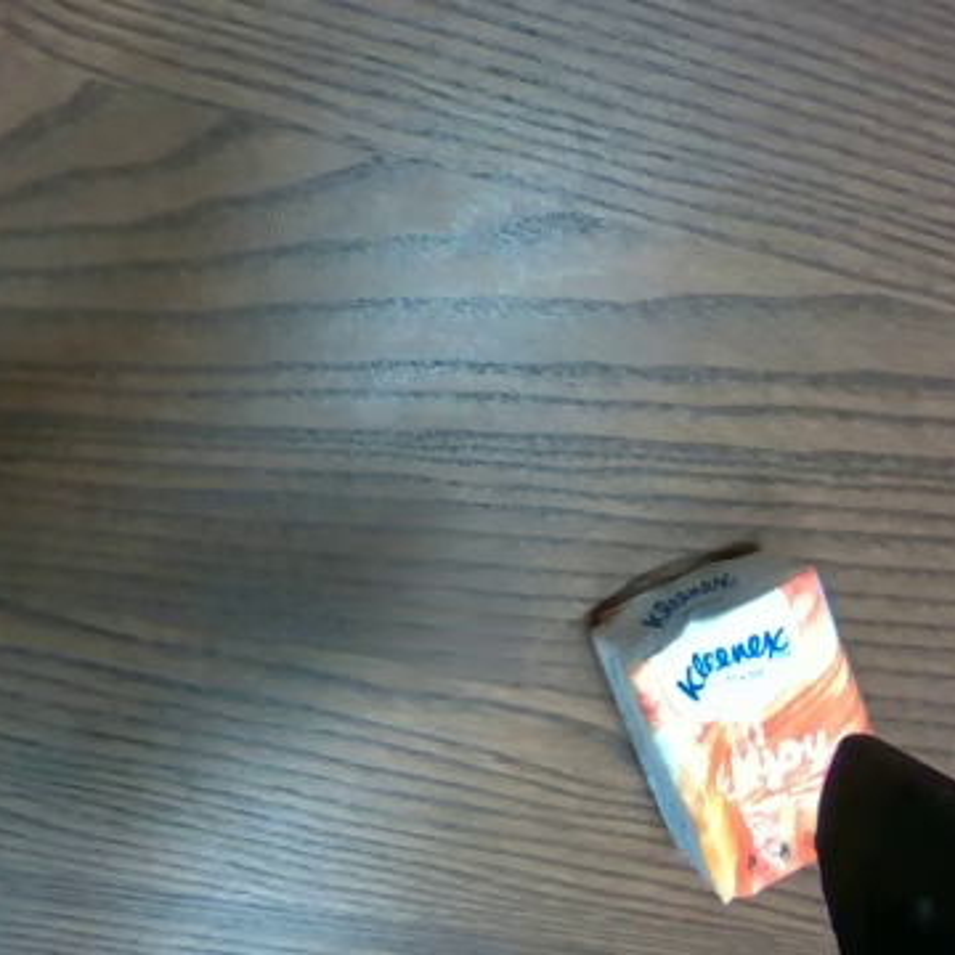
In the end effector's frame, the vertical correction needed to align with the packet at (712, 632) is 5 centimeters down.
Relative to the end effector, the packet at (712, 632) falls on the right.
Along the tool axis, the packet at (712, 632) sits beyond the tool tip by 10 centimeters.
